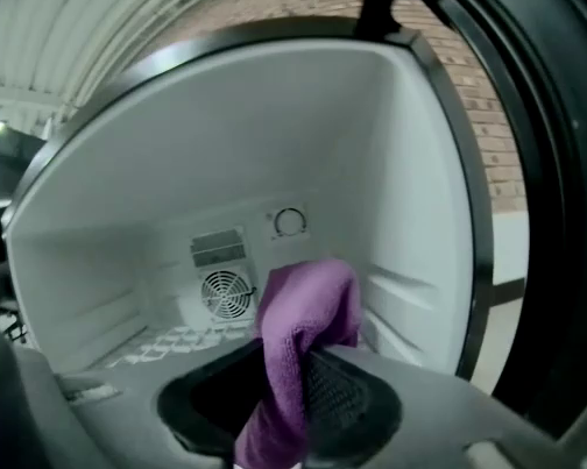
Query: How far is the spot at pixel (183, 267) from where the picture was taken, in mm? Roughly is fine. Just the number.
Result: 252
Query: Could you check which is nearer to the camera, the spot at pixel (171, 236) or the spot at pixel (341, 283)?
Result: spot at pixel (341, 283)
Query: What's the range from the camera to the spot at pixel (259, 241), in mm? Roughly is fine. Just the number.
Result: 253
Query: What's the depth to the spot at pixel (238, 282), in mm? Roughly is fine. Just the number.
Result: 246
